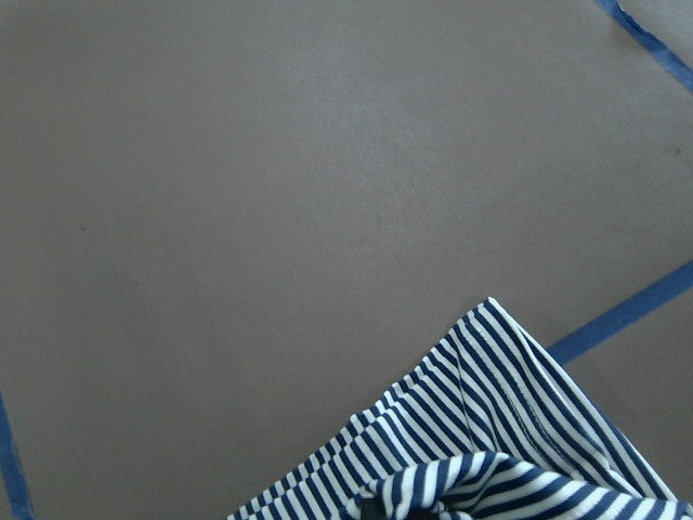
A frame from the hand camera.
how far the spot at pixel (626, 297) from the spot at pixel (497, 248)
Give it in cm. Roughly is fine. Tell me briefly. About 6 cm, straight-line.
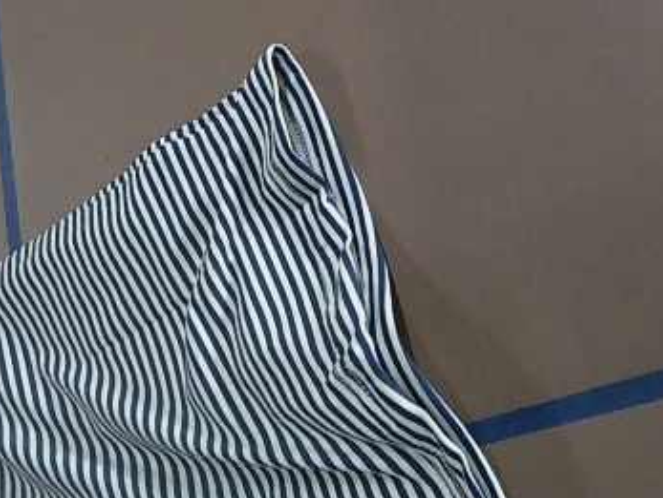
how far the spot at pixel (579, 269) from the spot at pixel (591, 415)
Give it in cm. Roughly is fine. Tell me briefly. About 5 cm, straight-line.
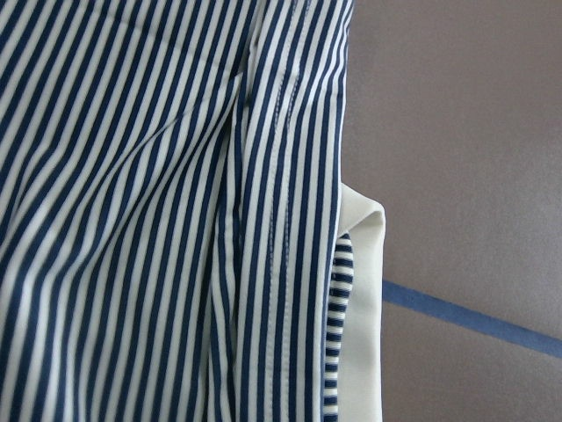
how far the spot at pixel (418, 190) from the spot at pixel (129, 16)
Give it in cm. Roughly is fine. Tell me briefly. About 16 cm, straight-line.
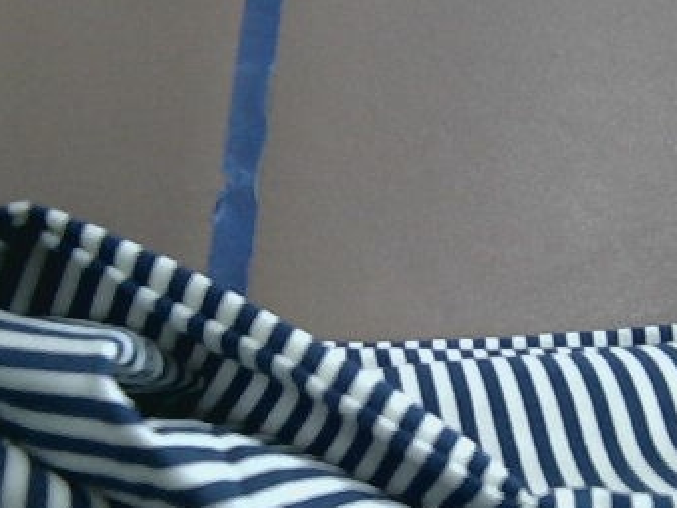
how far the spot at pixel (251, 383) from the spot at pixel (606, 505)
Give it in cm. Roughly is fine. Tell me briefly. About 7 cm, straight-line.
